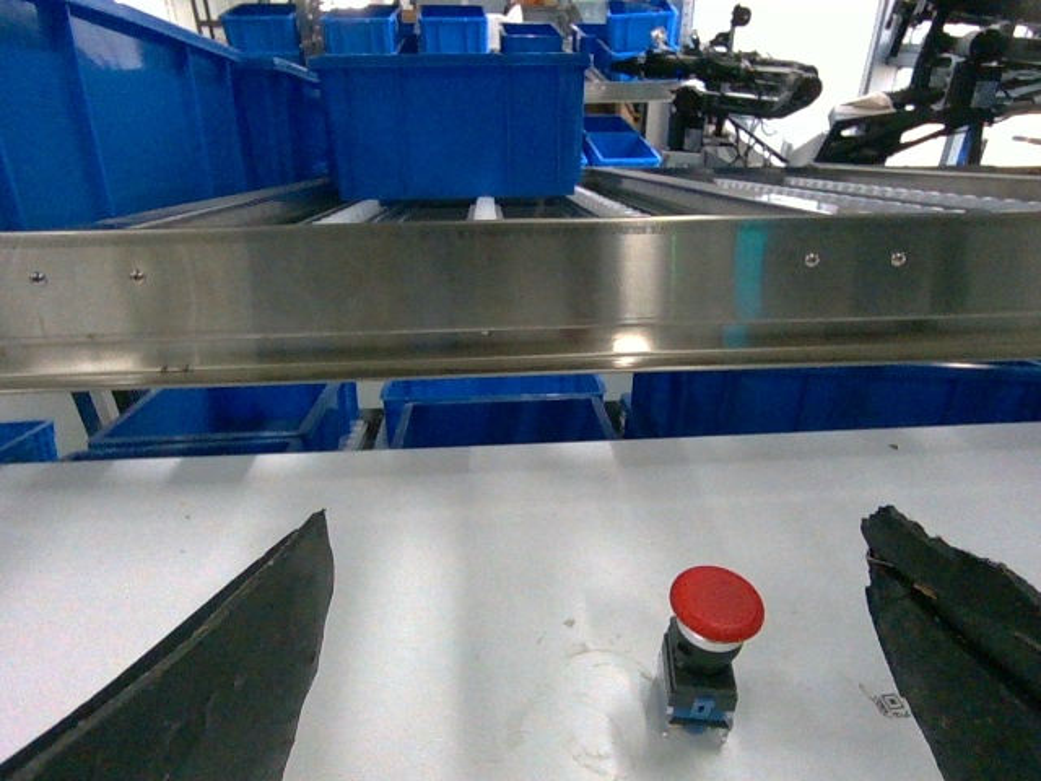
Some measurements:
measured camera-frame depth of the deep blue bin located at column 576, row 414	112.8 cm
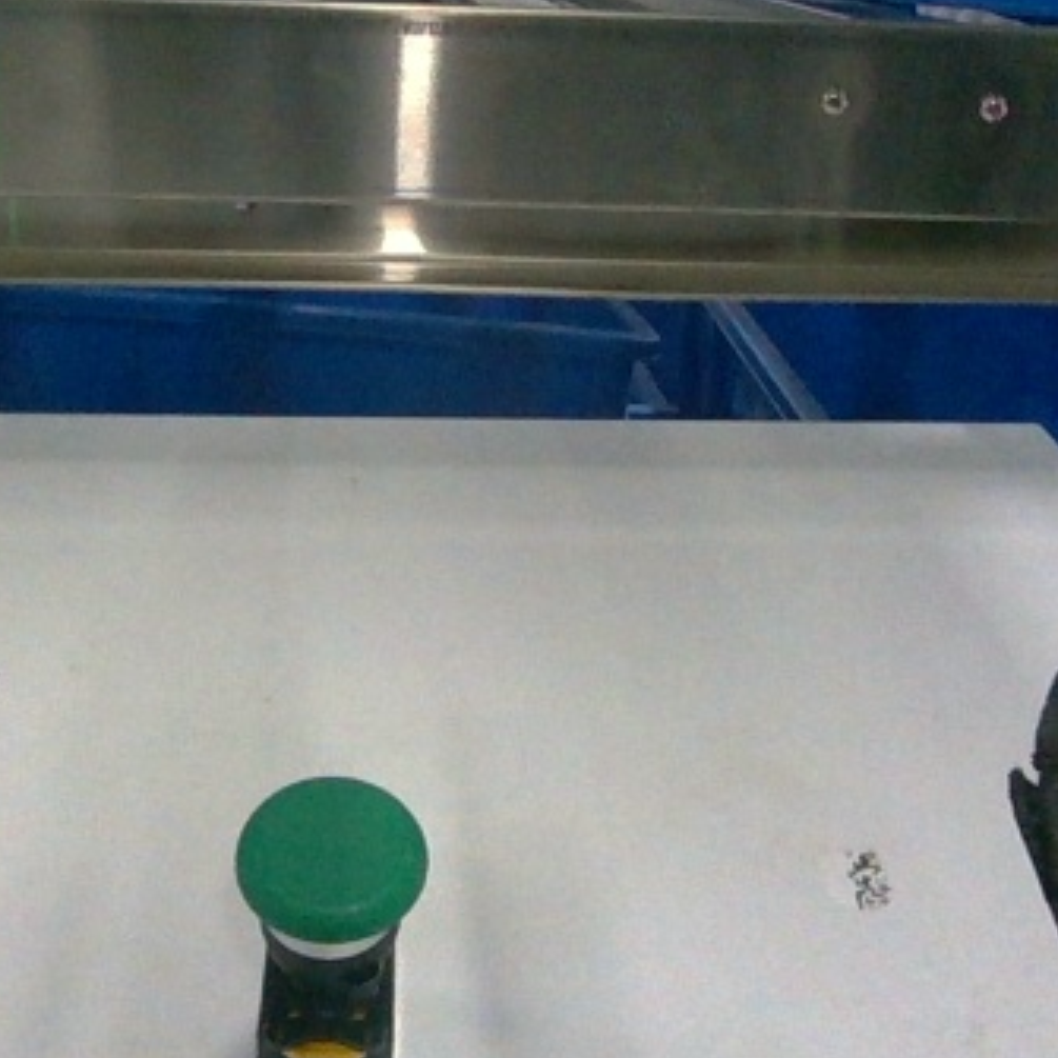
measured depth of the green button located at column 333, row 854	23.1 cm
